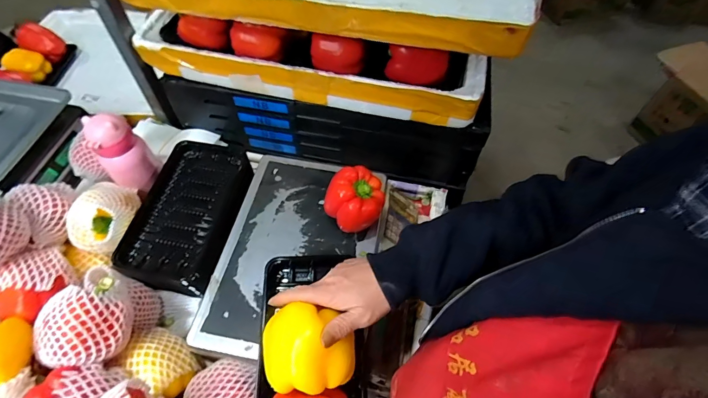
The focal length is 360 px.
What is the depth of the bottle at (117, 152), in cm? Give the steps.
Edge pixels: (85, 115), (148, 191)
True size ≈ 16.6 cm
Apparent size = √((148 - 85)² + (191 - 115)²) = 99 px
Depth = focal length × true size / apparent size = 360 × 16.6 / 99 = 60.4 cm
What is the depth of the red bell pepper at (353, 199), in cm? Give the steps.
Edge pixels: (353, 166), (353, 233)
True size ≈ 10.1 cm
Apparent size = 233 - 166 = 67 px
Depth = focal length × true size / apparent size = 360 × 10.1 / 67 = 54.3 cm
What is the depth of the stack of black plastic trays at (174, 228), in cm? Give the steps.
Edge pixels: (215, 144), (153, 289)
True size ≈ 26.3 cm
Apparent size = √((215 - 153)² + (289 - 144)²) = 158 px
Depth = focal length × true size / apparent size = 360 × 26.3 / 158 = 59.9 cm
